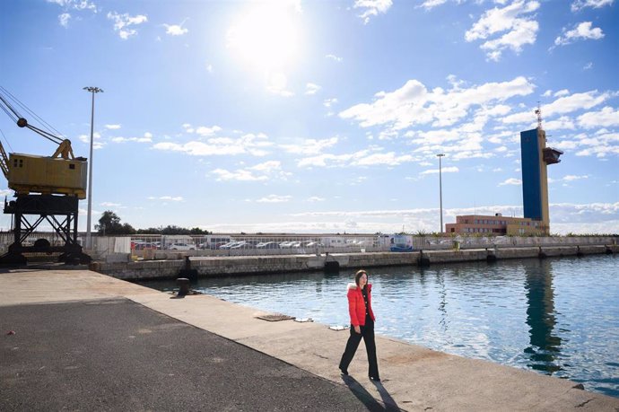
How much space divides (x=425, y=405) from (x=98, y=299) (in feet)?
44.7

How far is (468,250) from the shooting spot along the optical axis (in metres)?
59.2

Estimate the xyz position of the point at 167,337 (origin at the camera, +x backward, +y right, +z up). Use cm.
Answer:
(-999, -328, -302)

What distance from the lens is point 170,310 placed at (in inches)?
548

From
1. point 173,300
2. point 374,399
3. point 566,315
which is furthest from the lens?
point 566,315

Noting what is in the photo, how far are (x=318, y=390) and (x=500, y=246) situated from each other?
74.2 metres

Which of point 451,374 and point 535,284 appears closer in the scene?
point 451,374

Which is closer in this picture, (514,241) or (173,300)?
(173,300)

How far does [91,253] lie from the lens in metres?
38.7

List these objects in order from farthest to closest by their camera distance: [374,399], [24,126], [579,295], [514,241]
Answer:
[514,241] → [24,126] → [579,295] → [374,399]

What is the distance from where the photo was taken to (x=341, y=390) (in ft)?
21.5

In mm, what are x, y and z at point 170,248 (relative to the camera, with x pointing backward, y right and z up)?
(-43594, -14054, -4248)

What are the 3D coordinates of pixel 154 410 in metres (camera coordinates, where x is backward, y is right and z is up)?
(-5.72, -2.05, -2.70)

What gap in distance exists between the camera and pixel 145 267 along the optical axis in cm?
3406

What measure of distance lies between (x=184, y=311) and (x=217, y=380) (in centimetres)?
718

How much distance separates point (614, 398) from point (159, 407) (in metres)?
6.26

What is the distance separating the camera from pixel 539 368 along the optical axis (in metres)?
11.4

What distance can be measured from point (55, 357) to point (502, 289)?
2747 centimetres

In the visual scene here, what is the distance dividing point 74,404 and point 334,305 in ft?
56.6

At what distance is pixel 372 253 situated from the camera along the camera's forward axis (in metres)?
52.4

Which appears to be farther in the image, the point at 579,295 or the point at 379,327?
the point at 579,295

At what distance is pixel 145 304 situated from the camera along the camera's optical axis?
15.0 meters

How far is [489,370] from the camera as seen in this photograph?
736 cm
